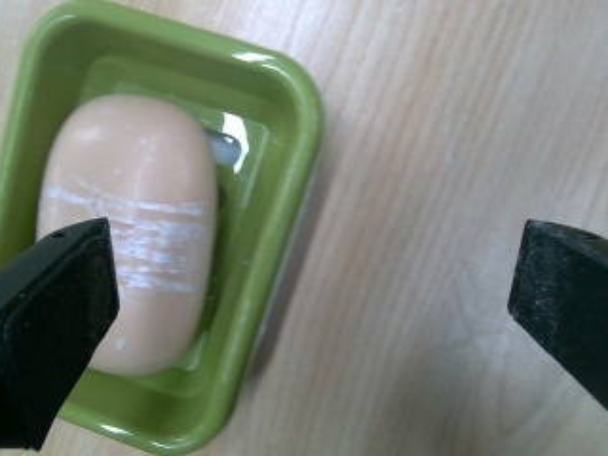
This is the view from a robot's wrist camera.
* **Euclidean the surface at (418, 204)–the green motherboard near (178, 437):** not in view
* **soap position in the image:** (126, 228)
